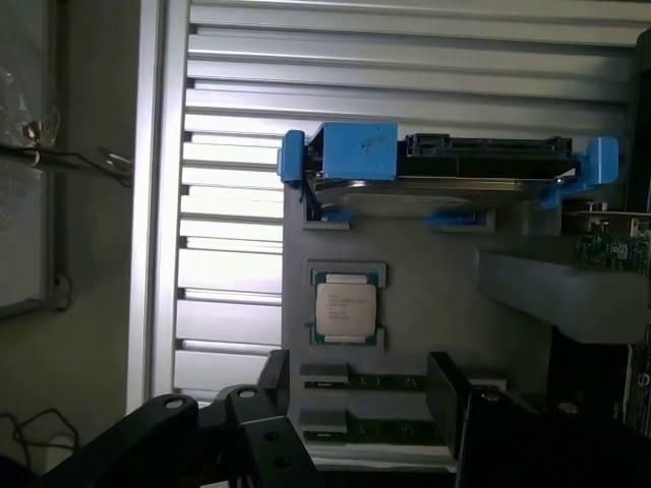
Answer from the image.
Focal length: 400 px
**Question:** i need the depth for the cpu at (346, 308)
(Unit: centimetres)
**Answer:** Estimated at 28.4 centimetres.

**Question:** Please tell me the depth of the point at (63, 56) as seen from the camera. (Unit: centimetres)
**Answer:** It's 109.2 centimetres away.

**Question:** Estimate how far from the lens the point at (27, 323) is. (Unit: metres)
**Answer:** The depth is 1.151 metres.

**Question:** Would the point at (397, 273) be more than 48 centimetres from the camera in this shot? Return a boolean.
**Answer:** False

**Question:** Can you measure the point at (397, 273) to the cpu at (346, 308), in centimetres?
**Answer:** That's roughly 4.6 centimetres.

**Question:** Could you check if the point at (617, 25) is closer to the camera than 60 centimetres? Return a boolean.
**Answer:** True

